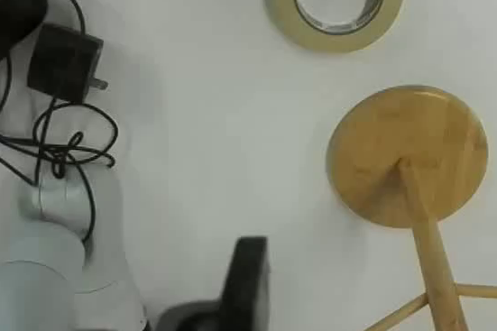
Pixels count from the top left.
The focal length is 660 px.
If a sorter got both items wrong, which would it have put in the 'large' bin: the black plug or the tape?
the black plug
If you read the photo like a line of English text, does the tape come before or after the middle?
after
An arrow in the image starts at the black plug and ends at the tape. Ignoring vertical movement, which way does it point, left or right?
right
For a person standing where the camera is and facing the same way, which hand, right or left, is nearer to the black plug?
left
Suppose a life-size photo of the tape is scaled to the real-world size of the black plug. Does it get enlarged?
no
